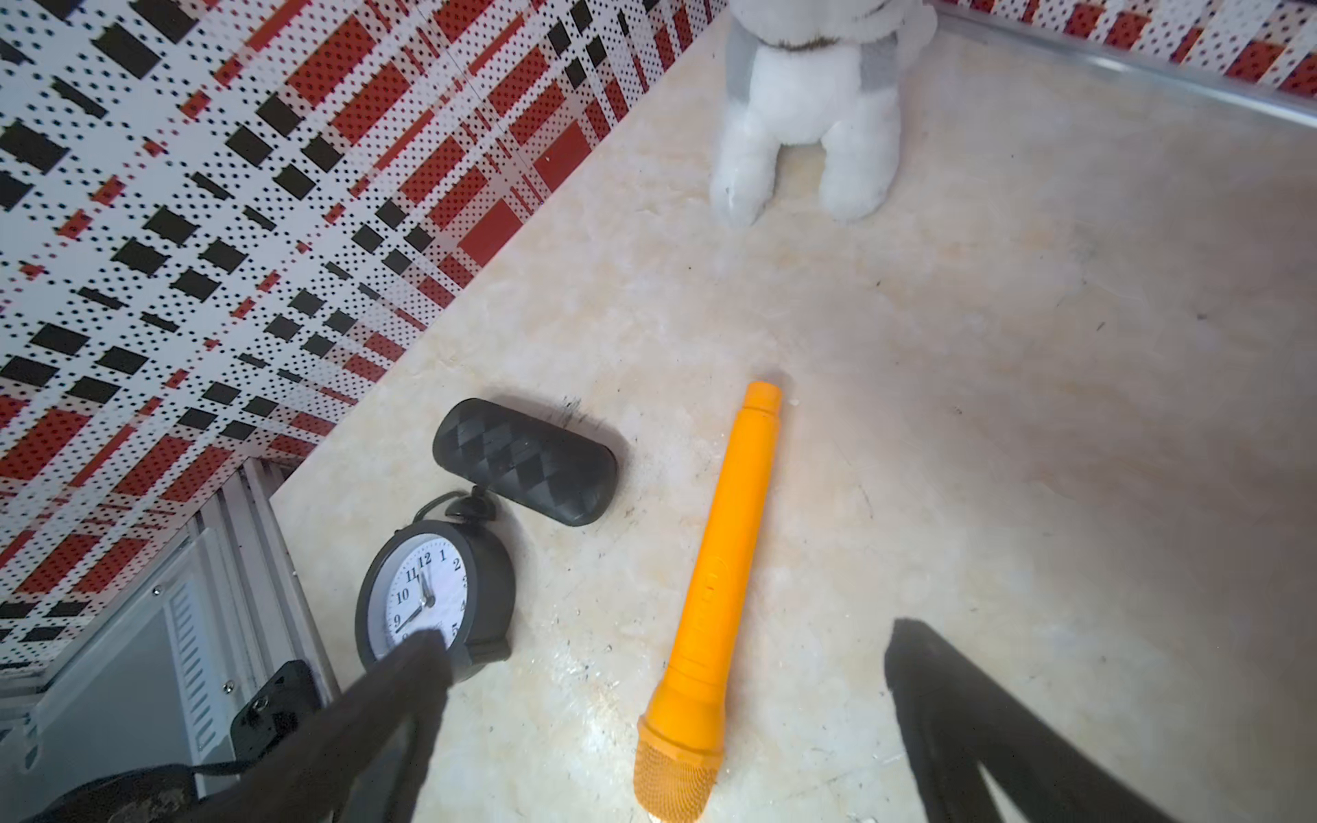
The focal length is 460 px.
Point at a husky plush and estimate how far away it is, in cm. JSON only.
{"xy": [820, 58], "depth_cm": 27.8}
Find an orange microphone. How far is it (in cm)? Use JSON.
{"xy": [679, 749], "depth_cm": 23.4}
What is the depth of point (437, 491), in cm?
39.2
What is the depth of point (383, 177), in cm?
41.2
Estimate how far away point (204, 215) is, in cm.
34.7
